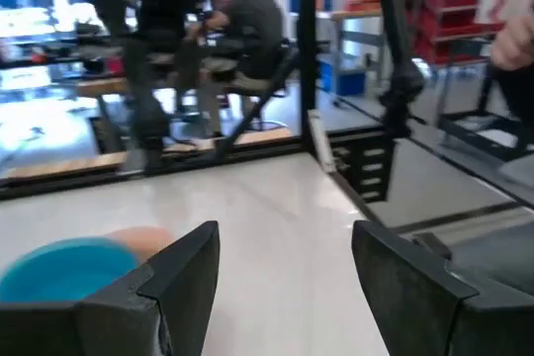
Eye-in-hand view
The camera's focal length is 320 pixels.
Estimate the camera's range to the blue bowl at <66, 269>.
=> 33.7 centimetres.
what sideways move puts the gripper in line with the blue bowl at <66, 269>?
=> Left 21.1 centimetres.
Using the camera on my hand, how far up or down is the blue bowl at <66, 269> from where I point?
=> Down 14.8 centimetres.
